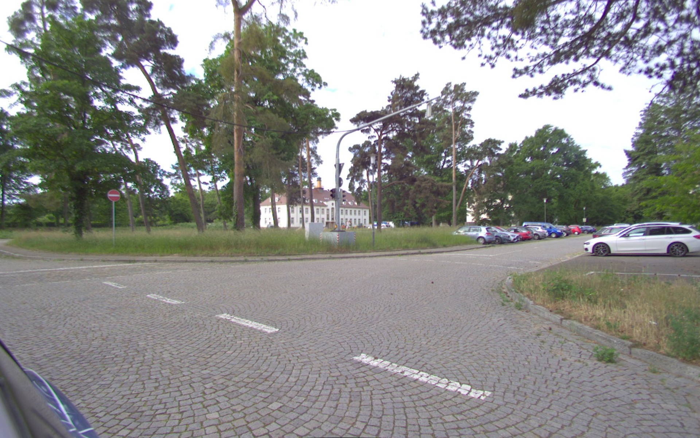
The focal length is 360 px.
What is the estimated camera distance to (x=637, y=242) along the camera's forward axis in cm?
1685

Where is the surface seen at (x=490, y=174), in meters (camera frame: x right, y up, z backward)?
(29.74, 8.57, -74.31)

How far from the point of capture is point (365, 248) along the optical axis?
20.4 metres

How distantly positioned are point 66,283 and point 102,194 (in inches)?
571

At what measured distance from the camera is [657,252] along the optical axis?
53.8 ft

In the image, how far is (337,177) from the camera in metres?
20.6

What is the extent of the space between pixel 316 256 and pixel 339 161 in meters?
5.42

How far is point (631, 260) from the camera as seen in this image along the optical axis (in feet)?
50.8

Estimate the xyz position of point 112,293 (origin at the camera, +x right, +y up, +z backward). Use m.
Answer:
(-5.27, -1.67, -8.27)

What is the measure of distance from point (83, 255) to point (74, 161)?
22.8 ft

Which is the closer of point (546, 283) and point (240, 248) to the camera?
point (546, 283)

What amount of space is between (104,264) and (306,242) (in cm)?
937

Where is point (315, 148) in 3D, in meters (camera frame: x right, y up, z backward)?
(-4.91, 11.20, -60.46)

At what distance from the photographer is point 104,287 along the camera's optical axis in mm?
9329

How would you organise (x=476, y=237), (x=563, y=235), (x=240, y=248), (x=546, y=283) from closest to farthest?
(x=546, y=283) < (x=240, y=248) < (x=476, y=237) < (x=563, y=235)

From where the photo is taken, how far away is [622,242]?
56.4 feet

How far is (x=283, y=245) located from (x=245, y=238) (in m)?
2.00

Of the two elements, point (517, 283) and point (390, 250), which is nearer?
point (517, 283)

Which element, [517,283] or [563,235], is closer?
[517,283]

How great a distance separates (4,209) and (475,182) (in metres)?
100

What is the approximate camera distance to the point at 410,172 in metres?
32.6

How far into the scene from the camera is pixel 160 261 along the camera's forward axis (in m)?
16.6

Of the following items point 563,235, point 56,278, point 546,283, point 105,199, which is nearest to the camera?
point 546,283
